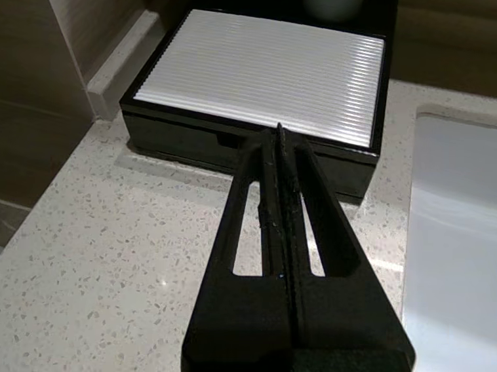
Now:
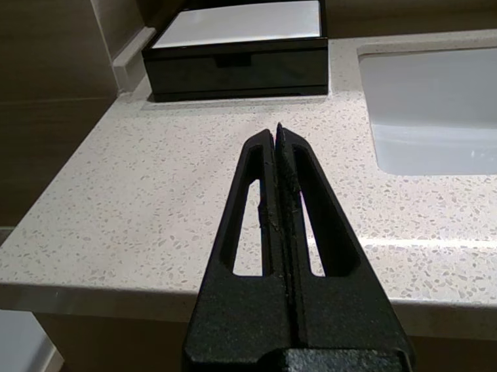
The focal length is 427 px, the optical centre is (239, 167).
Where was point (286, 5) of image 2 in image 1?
[337, 41]
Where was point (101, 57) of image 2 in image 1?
[69, 78]
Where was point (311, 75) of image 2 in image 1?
[344, 181]
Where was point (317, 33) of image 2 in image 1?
[367, 135]
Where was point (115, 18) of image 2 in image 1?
[94, 23]
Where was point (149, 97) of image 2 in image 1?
[128, 143]
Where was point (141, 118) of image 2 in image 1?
[112, 183]
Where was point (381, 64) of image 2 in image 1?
[443, 130]
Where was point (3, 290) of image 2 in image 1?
out of view
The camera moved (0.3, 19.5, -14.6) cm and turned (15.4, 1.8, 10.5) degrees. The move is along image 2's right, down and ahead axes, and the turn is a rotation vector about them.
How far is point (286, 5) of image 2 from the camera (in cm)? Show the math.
In image 1: (337, 41)
Lens distortion: small
With the camera's turn undone = (337, 41) rotated by (-15.4, -1.8, -10.5) degrees = (306, 145)
Disparity in y = 145 − 5 = 140 px
Pixels from centre = 145 − 167 = -22 px
Depth = (focal length × move down − pixels from centre × move ahead) ÷ disparity = (427 × 19.5 − (-22) × (-14.6)) ÷ 140 = (8326.5 − 321.2) ÷ 140 = 8005.3 ÷ 140 = 57.2 cm
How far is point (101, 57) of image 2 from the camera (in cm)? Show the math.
In image 1: (69, 78)
Lens distortion: small
With the camera's turn undone = (69, 78) rotated by (-15.4, -1.8, -10.5) degrees = (52, 227)
Disparity in y = 227 − 57 = 170 px
Pixels from centre = 227 − 167 = 60 px
Depth = (focal length × move down − pixels from centre × move ahead) ÷ disparity = (427 × 19.5 − 60 × (-14.6)) ÷ 170 = (8326.5 − (-876)) ÷ 170 = 9202.5 ÷ 170 = 54.1 cm
